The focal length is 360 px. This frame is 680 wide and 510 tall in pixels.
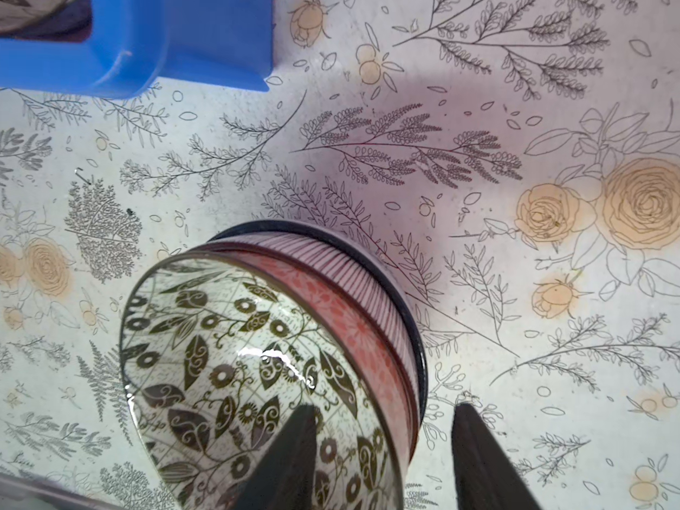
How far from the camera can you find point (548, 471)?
0.20 meters

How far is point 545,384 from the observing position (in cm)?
18.3

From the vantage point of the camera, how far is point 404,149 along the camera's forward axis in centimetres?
17.4

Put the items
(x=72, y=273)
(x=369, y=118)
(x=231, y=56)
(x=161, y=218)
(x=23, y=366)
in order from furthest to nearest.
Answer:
(x=23, y=366) → (x=72, y=273) → (x=161, y=218) → (x=369, y=118) → (x=231, y=56)

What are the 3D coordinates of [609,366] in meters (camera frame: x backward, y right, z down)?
(-0.169, 0.132, 0.051)

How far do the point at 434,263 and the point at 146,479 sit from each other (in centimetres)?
27.2

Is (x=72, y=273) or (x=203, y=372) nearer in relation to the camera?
(x=203, y=372)

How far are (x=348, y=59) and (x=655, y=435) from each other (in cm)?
23.0

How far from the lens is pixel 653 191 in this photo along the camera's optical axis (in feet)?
0.47

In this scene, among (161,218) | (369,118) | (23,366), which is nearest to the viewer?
(369,118)

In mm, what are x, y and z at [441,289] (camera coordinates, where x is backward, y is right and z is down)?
(-187, 54, 17)

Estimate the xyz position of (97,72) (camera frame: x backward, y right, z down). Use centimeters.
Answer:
(-10.0, -6.2, -4.5)

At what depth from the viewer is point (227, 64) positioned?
0.486 ft

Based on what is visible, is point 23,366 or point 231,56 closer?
point 231,56

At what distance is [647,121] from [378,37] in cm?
12.3

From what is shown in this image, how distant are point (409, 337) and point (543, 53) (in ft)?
0.41

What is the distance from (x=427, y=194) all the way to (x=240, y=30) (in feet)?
0.35

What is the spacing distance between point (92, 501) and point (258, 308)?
0.28 metres

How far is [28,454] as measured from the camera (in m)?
0.35

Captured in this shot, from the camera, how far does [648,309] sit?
0.511 feet

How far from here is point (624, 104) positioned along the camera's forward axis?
13.7 cm

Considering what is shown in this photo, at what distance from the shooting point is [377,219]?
189 mm

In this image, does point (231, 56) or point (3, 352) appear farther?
point (3, 352)
